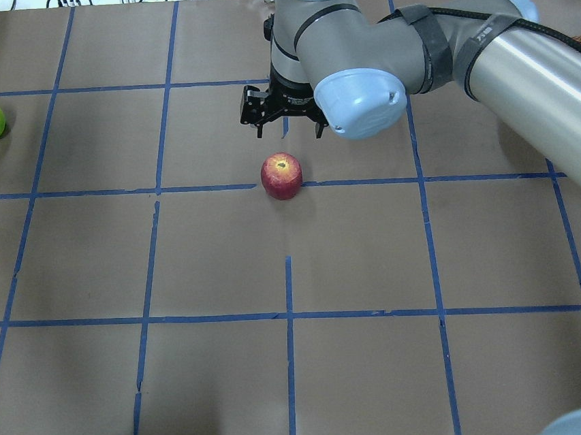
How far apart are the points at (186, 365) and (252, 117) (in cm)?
40.9
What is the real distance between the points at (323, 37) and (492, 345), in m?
0.574
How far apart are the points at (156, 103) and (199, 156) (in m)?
0.162
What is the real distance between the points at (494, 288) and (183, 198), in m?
0.560
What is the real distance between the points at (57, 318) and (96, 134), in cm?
36.1
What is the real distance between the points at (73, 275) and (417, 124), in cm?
69.1
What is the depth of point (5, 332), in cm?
80.1
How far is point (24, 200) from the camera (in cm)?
90.0
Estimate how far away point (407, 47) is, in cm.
43.3
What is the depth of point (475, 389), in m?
0.723
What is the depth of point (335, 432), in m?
0.710
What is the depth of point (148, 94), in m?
0.990
